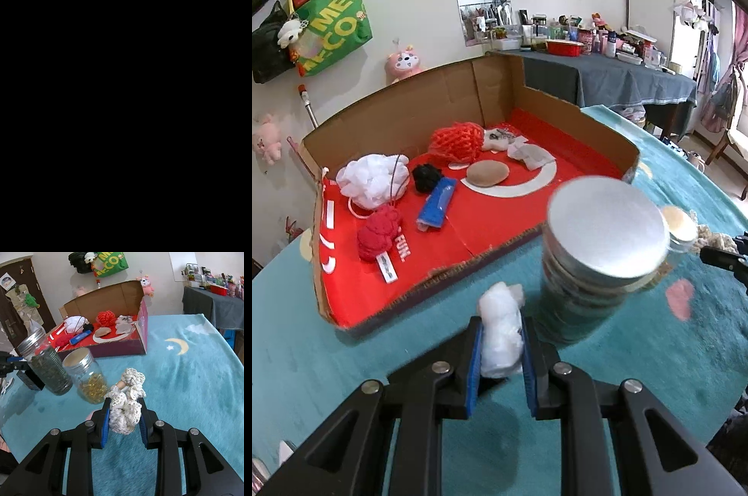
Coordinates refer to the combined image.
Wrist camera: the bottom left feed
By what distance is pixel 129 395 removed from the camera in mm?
111

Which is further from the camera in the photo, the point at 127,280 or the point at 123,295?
the point at 127,280

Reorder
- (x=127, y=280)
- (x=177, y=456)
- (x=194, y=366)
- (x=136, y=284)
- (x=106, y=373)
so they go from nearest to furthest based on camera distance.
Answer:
(x=177, y=456)
(x=194, y=366)
(x=106, y=373)
(x=136, y=284)
(x=127, y=280)

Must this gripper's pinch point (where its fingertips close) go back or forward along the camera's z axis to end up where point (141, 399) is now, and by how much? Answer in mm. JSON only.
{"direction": "back", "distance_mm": 19}

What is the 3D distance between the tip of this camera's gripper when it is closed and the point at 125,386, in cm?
1.9

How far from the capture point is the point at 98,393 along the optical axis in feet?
0.542

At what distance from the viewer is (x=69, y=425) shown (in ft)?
0.509

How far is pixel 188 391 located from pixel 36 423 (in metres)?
0.278

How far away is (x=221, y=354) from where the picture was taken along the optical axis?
168 mm

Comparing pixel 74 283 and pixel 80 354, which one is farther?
pixel 74 283

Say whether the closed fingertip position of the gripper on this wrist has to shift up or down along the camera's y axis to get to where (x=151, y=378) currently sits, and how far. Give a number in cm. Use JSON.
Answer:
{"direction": "up", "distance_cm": 2.7}

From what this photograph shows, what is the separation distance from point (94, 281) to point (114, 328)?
3.746ft

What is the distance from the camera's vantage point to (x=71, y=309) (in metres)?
0.428

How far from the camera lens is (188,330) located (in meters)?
0.257

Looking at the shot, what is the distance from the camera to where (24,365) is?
0.575 ft

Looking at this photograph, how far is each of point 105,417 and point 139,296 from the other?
1.344 ft

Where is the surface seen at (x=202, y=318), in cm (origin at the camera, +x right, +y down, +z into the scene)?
(26.0, -17.9, 27.9)

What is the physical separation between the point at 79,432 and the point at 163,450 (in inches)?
2.13

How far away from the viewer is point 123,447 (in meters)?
0.117

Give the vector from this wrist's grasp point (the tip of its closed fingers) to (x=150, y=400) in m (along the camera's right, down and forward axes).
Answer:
(0.036, 0.003, 0.024)

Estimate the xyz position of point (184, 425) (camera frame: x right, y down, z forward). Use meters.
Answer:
(0.075, 0.062, 0.114)

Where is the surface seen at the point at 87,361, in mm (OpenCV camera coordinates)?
(-41, -15, 132)

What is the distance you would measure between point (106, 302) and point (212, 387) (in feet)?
1.437

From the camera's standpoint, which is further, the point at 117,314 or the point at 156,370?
the point at 117,314

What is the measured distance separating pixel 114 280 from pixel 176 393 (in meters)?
1.324

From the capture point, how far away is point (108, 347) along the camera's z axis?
0.224 meters

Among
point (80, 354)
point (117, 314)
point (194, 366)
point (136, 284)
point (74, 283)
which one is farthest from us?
point (74, 283)
